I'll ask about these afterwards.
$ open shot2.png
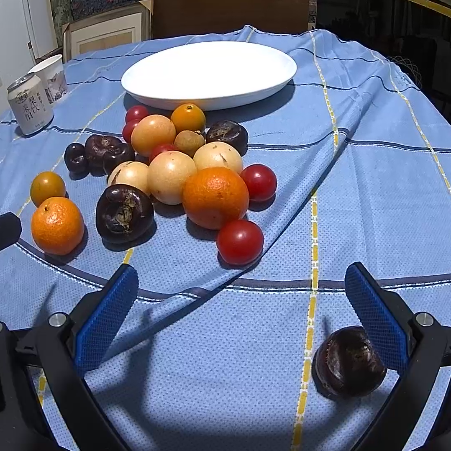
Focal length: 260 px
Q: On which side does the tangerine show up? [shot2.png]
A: Left.
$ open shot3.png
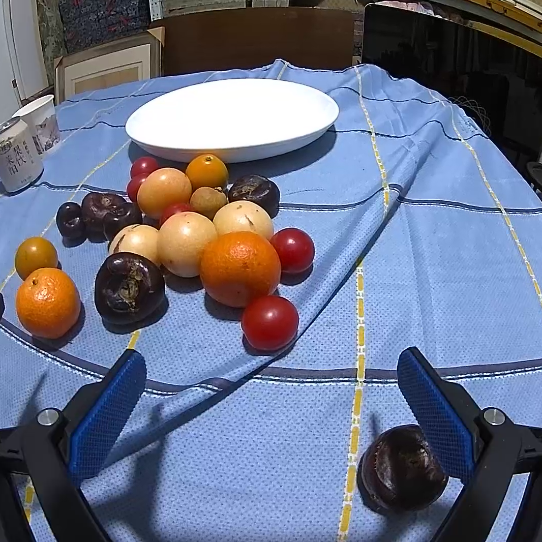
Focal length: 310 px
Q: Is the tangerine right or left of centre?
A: Left.
